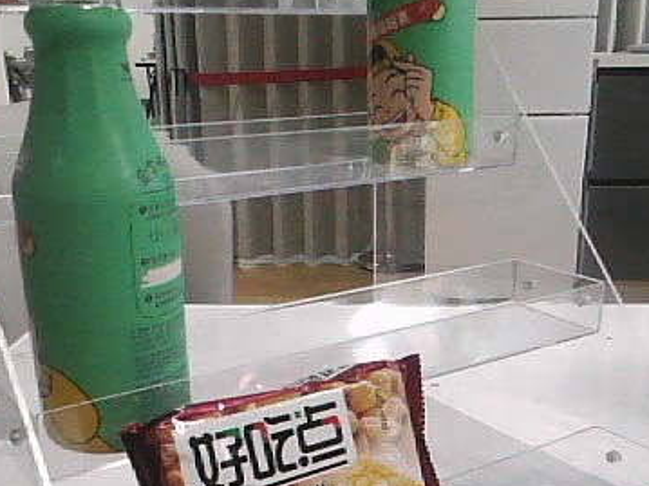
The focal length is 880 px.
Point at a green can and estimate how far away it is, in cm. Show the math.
Position in the image: (422, 0)
Opposite edges: (369, 63), (472, 63)
Apparent size = 472 − 369 = 103 px
True size ≈ 6.1 cm
Depth = focal length × true size ÷ apparent size = 880 × 6.1 ÷ 103 = 52.1 cm
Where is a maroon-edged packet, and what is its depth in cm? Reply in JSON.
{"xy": [338, 434], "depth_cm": 38.6}
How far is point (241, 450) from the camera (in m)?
0.360
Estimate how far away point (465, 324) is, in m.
0.479
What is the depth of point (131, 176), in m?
0.352
